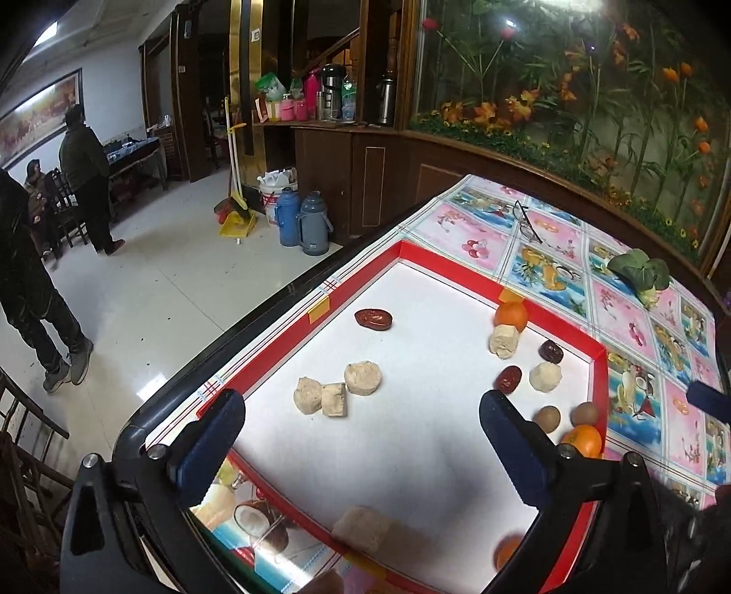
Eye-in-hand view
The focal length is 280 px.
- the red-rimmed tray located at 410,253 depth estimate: 29 cm
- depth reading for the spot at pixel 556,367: 19 cm
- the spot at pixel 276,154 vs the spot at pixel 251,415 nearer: the spot at pixel 251,415
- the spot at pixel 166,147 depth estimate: 239 cm
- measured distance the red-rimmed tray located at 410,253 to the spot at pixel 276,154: 180 cm
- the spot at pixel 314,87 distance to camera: 128 cm
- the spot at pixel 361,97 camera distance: 112 cm
